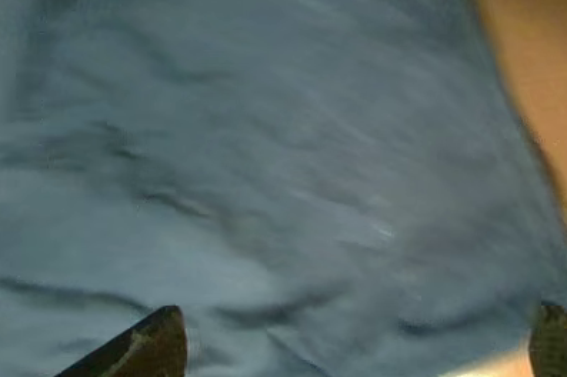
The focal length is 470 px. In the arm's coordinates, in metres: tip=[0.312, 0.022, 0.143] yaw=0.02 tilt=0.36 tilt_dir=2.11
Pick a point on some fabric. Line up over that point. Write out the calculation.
Fabric: at (213, 136)
Where the gripper would land: (410, 205)
Offset right in the image ≈ -0.111 m
Offset up in the image ≈ 0.035 m
Image right, in the arm's axes = (cos(yaw), sin(yaw)) = (cos(0.02), sin(0.02)) = (1.000, 0.020)
Image up, in the arm's axes = (-sin(yaw), cos(yaw)) = (-0.020, 1.000)
Move = offset right × image right + offset up × image up = -0.111 × (1.000, 0.020) + 0.035 × (-0.020, 1.000) = (-0.112, 0.033) m
Goal = tip + move = (0.312, 0.022) + (-0.112, 0.033) = (0.200, 0.055) m
Length of the move = √((-0.112)² + 0.033²) = 0.117 m
Lined up before the move (within 0.02 m)? 0.117 ≥ 0.02, so no
